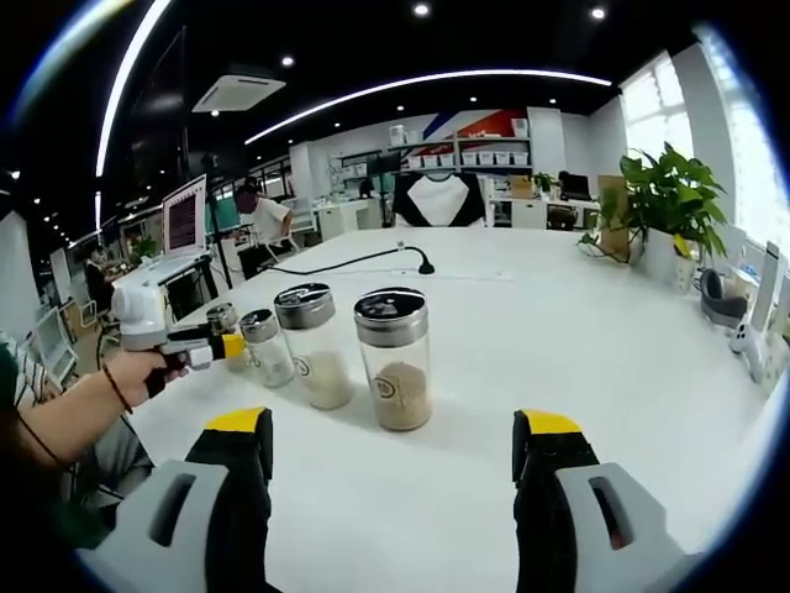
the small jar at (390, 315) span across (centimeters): 4.7
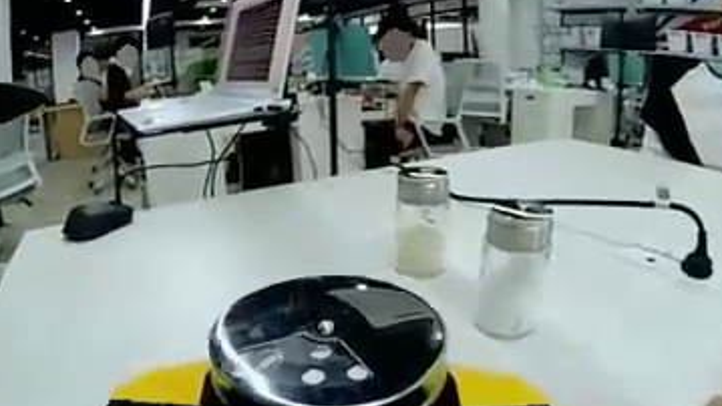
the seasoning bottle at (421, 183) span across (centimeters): 4.4
